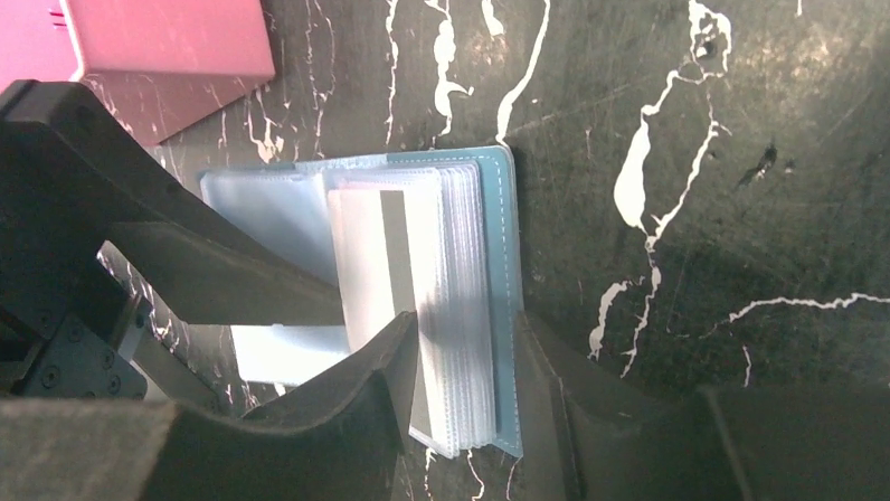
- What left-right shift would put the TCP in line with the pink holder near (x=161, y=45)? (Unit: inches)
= 4.3 left
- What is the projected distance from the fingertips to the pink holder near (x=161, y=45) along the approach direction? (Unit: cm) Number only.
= 9.3
